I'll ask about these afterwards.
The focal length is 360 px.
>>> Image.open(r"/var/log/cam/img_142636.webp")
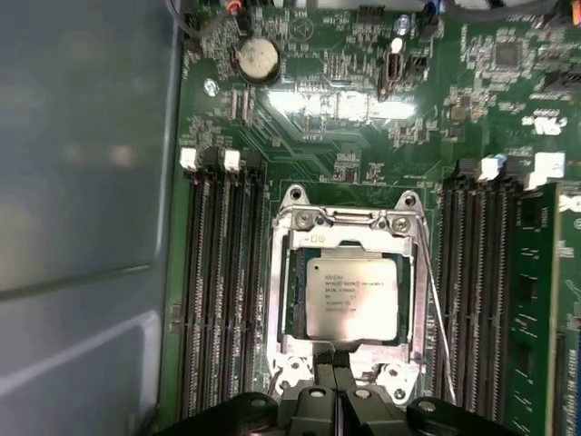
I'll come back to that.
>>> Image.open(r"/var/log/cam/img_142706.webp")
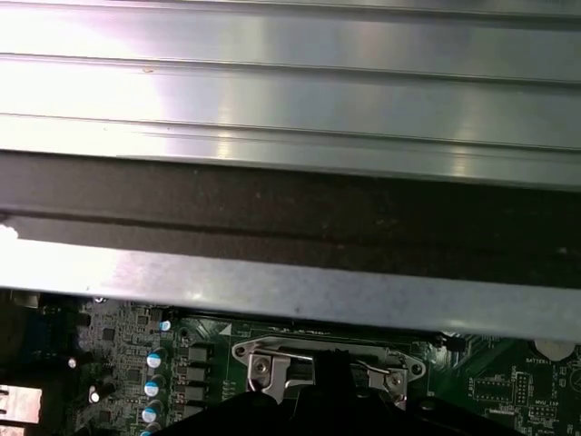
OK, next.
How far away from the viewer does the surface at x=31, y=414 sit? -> About 0.171 m.
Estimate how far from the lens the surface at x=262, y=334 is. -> That's 0.193 m.
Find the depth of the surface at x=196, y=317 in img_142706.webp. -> 0.191 m.
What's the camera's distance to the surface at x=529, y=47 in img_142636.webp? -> Somewhere near 0.175 m.
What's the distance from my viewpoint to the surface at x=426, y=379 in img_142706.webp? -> It's 0.188 m away.
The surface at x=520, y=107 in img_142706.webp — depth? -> Roughly 0.211 m.
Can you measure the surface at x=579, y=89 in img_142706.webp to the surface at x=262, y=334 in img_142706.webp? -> About 0.231 m, straight-line.
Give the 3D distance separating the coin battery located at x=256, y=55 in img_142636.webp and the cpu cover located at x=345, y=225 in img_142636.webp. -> I'd say 0.093 m.
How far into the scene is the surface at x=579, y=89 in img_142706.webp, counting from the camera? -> Roughly 0.209 m.
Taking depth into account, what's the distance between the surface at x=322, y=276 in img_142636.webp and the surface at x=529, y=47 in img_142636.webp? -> About 0.152 m, straight-line.
